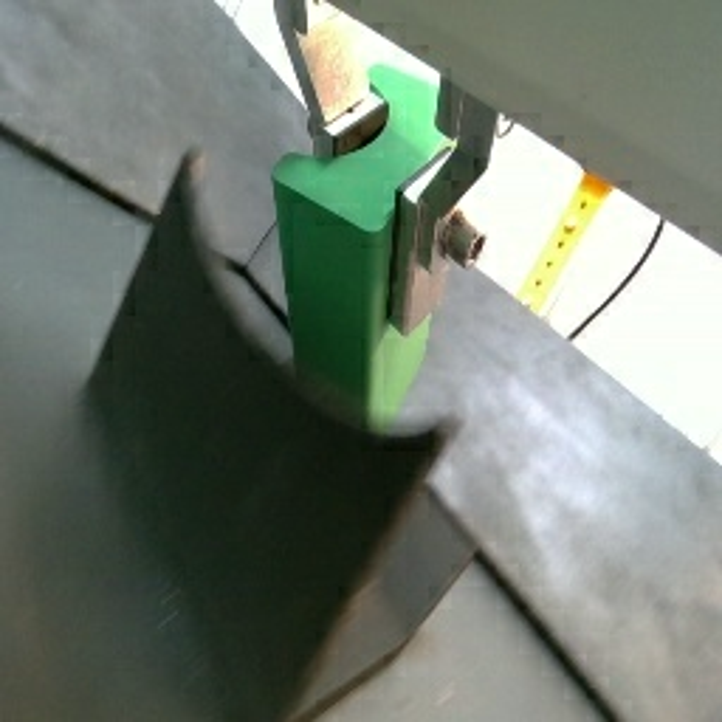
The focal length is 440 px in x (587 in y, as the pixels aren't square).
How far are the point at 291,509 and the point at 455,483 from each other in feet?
0.786

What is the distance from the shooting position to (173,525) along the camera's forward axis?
13.1cm

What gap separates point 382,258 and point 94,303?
0.162 meters

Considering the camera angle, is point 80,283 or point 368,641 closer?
point 368,641

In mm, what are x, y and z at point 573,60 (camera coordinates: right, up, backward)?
(31, 32, -61)

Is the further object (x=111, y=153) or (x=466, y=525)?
(x=111, y=153)

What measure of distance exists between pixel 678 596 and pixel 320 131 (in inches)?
12.54

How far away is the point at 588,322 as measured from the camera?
50.0 cm

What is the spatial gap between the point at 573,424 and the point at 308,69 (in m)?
0.324

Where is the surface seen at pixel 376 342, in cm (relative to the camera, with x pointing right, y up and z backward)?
(0.8, 0.5, -14.1)

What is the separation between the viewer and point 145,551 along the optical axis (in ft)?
0.415

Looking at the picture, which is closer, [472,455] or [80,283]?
[80,283]

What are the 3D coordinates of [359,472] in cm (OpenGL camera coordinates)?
(0.2, -1.8, -10.0)

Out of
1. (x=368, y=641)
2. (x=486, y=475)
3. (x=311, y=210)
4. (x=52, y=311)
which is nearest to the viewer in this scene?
(x=311, y=210)

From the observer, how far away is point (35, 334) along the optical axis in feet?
0.541

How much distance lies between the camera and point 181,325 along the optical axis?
140 millimetres

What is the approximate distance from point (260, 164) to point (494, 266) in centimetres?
30.6

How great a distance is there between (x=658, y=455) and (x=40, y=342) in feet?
1.331

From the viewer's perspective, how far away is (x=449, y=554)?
0.599 ft

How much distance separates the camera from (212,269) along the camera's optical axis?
0.447 feet

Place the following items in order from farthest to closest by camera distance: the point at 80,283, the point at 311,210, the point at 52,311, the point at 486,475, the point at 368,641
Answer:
the point at 486,475, the point at 80,283, the point at 52,311, the point at 368,641, the point at 311,210

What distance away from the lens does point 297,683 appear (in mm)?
103

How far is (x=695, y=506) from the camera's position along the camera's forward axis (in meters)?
0.321
